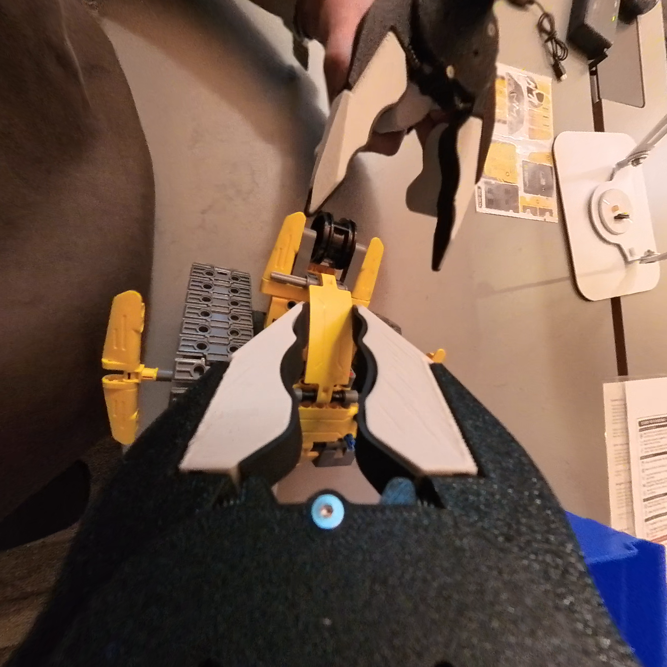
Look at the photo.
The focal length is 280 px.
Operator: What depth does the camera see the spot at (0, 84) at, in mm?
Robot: Looks like 123mm.
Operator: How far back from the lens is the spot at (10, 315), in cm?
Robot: It's about 13.5cm away.
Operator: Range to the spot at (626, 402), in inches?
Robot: I'd say 15.0in.
